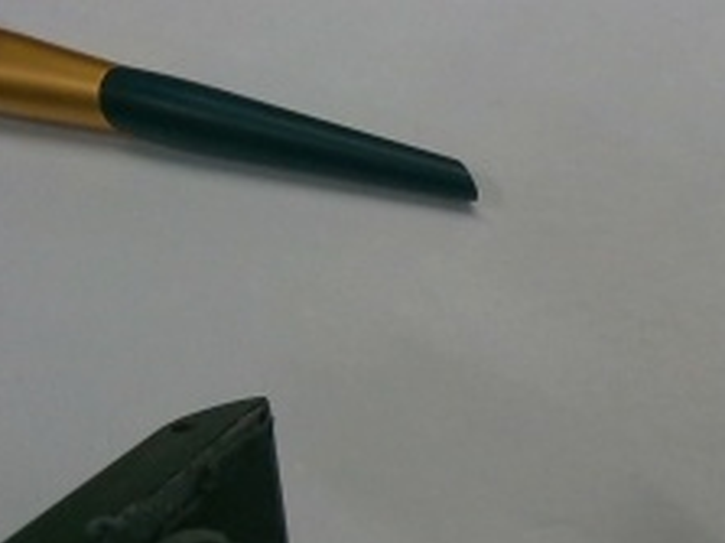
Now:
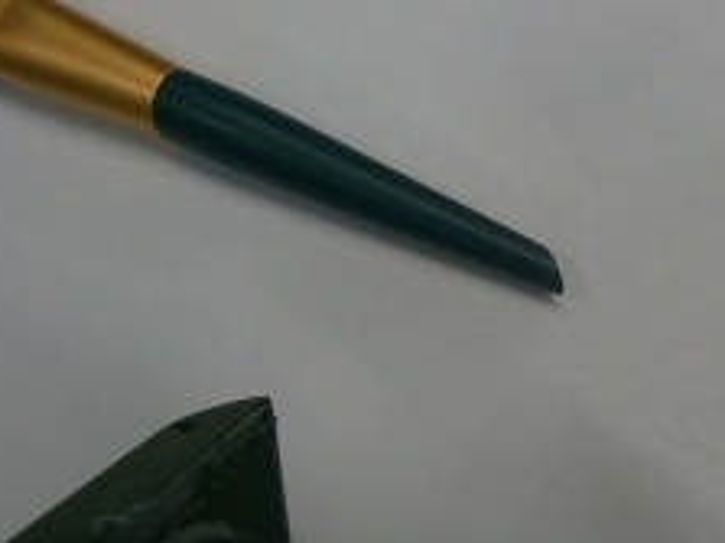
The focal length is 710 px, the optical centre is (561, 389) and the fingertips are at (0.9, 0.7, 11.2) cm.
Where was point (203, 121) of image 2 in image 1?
[146, 103]
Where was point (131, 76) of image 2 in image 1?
[80, 76]
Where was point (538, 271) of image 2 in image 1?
[452, 180]
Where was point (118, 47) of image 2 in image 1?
[68, 56]
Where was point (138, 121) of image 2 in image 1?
[90, 117]
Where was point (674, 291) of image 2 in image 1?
[585, 186]
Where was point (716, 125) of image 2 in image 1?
[607, 52]
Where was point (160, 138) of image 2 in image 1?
[112, 129]
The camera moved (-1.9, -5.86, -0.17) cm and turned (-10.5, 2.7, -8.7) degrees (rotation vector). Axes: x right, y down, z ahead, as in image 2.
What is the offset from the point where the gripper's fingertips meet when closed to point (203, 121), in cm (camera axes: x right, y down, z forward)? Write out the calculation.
In image 1: (146, 103)
Lens distortion: small
With the camera's turn undone = (146, 103) rotated by (10.5, -2.7, 8.7) degrees = (117, -148)
Parallax in y = -148 − 121 = -269 px
Pixels from centre = -148 − 389 = -537 px
Depth = (focal length × move down − pixels from centre × move ahead) ÷ parallax = (710 × (-5.86) − (-537) × (-0.17)) ÷ (-269) = (-4160.6 − 91.29) ÷ (-269) = -4251.89 ÷ (-269) = 15.8 cm
Right of the camera = (x − centre x) × depth ÷ focal length = (203 − 561) × 15.8 ÷ 710 = -8.0 cm
Down from the camera = (y − centre y) × depth ÷ focal length = (121 − 389) × 15.8 ÷ 710 = -6.0 cm
Offset = (right, down, depth) − fingertips = (-8.0, -6.0, 15.8) − (0.9, 0.7, 11.2) = (-8.9, -6.7, 4.6) cm
Between the fingers? no
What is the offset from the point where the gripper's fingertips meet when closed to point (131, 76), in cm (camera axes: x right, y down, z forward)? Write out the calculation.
In image 1: (80, 76)
Lens distortion: small
With the camera's turn undone = (80, 76) rotated by (10.5, -2.7, 8.7) degrees = (40, -197)
Parallax in y = -197 − 76 = -273 px
Pixels from centre = -197 − 389 = -586 px
Depth = (focal length × move down − pixels from centre × move ahead) ÷ parallax = (710 × (-5.86) − (-586) × (-0.17)) ÷ (-273) = (-4160.6 − 99.62) ÷ (-273) = -4260.22 ÷ (-273) = 15.6 cm
Right of the camera ≈ -9.6 cm
Down from the camera ≈ -7.0 cm
Offset = (right, down, depth) − fingertips = (-9.6, -7.0, 15.6) − (0.9, 0.7, 11.2) = (-10.5, -7.7, 4.4) cm
Between the fingers? no
